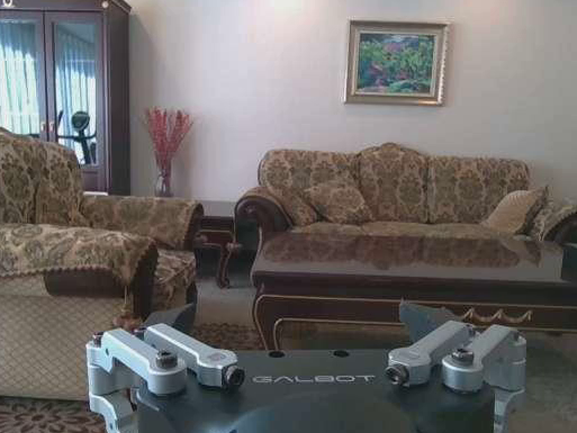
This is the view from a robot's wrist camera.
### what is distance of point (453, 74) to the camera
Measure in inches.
The camera is 140.2 inches from point (453, 74).

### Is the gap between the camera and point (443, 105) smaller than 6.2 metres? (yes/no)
yes

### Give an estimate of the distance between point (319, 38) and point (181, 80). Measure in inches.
About 46.2 inches apart.

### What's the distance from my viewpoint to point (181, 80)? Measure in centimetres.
Looks like 359.3 centimetres.

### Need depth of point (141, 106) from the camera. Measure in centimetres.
It's 362.4 centimetres away.

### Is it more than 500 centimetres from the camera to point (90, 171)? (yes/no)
no

